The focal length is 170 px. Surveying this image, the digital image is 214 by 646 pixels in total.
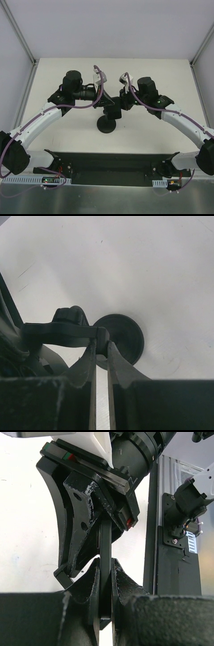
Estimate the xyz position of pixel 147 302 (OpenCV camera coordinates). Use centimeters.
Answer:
(8.0, -4.0, 34.6)

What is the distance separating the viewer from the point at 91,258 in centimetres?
40.5

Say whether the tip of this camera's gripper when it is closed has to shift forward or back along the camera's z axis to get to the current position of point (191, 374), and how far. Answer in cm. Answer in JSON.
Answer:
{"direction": "forward", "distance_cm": 14.9}

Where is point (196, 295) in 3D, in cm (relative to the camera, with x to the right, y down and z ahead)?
(16.5, -5.2, 32.3)

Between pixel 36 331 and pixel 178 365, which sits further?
pixel 178 365

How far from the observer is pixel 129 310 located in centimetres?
35.3

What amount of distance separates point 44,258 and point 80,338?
390 mm

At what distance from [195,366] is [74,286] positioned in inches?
11.68

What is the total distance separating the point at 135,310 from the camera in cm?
35.0

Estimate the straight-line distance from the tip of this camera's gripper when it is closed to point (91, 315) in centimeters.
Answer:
23.0

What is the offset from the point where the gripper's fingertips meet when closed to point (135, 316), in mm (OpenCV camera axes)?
(60, -33, 198)

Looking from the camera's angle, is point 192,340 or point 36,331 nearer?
point 36,331

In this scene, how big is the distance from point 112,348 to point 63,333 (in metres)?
0.038

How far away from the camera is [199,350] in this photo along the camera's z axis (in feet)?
0.993

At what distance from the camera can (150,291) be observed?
13.71 inches

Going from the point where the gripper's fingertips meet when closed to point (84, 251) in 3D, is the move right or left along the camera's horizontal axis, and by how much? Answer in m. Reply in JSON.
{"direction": "left", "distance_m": 0.050}

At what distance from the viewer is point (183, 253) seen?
34.6 centimetres

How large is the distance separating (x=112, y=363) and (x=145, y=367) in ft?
0.799

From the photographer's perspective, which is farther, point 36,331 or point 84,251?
point 84,251

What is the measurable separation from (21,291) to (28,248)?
0.416ft

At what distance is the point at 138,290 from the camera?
35.6cm

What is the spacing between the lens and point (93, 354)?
0.113m

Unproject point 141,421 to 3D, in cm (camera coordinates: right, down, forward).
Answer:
(0.6, 1.7, 2.9)

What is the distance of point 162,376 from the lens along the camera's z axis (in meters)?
0.310

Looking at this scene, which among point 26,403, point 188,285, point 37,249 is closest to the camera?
point 26,403

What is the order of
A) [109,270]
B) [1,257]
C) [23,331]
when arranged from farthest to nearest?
[1,257], [109,270], [23,331]

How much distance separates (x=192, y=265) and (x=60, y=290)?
0.948 feet
